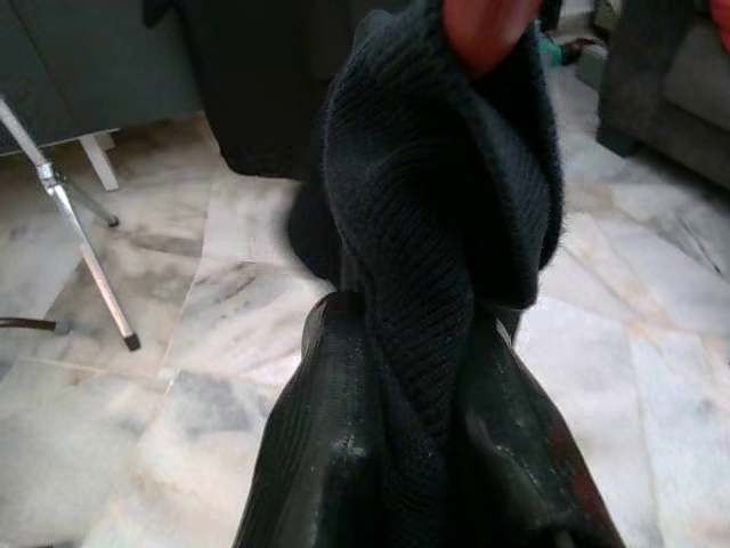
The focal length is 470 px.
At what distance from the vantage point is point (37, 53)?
874 millimetres

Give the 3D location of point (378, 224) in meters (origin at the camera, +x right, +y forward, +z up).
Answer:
(0.001, 0.060, 0.007)

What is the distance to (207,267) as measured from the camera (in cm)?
101.4

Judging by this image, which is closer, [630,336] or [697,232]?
[630,336]

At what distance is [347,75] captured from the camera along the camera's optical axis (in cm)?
6.3

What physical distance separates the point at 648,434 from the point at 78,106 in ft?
4.16

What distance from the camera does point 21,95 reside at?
91.3cm

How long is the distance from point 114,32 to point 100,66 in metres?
0.08

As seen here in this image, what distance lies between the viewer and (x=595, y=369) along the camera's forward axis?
0.84 meters

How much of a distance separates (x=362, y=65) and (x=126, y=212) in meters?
1.24

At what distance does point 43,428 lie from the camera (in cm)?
78.9

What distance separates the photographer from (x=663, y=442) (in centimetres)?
75.5

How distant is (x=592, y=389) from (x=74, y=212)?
0.97m

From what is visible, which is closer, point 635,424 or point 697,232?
point 635,424

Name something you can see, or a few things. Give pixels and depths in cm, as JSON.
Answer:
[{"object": "knit", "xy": [439, 250], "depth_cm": 6.0}]

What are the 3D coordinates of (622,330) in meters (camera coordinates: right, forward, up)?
(0.488, 0.887, -0.106)

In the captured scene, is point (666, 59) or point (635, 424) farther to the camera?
point (666, 59)

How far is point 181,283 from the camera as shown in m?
0.99
